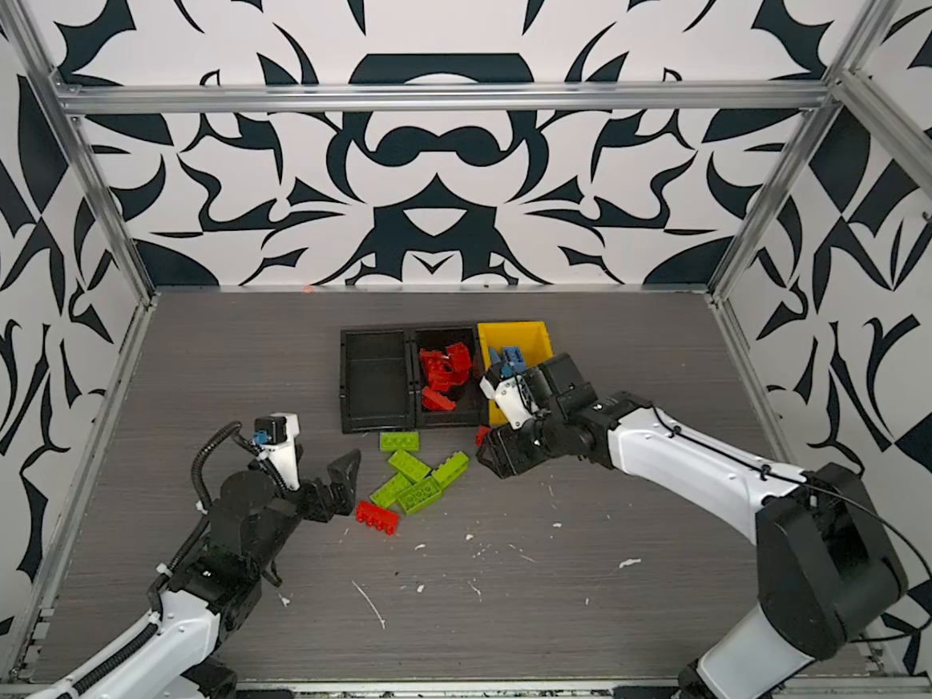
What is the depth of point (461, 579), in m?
0.873
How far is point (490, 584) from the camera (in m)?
0.875
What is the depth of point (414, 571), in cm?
87.9
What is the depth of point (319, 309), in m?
1.253
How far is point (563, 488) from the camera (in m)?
0.966
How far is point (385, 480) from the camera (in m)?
0.963
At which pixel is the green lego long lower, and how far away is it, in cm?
(391, 490), 95.3 cm
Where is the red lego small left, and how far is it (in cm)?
(385, 522), 91.4 cm
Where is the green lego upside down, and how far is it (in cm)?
(416, 498), 92.9 cm
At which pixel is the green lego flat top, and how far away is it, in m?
(389, 442), 1.014 m
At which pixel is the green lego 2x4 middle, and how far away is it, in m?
(417, 470), 0.966 m
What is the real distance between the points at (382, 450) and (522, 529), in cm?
25.1
